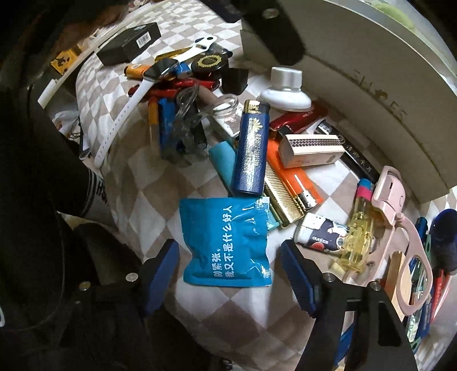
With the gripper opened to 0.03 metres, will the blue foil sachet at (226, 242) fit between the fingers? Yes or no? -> No.
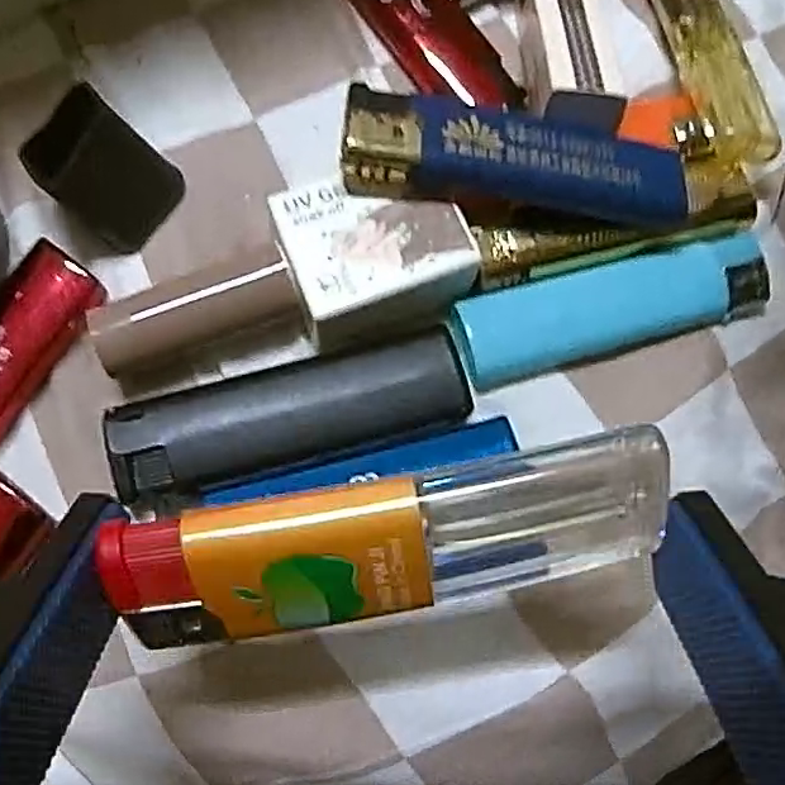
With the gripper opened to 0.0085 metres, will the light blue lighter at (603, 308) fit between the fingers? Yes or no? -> No.
